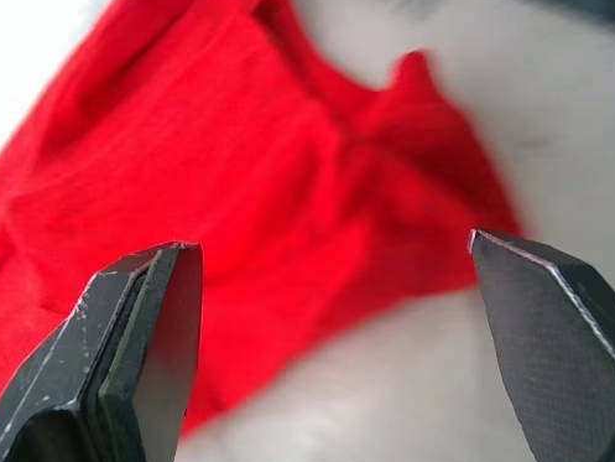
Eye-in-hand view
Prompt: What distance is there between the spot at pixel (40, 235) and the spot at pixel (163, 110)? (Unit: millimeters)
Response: 71

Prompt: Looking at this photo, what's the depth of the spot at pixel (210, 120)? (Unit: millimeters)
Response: 168

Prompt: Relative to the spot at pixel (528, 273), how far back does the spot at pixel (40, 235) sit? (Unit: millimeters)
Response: 111

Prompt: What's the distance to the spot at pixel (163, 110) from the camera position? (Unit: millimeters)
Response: 180

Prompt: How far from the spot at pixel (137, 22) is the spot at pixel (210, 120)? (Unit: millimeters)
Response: 81

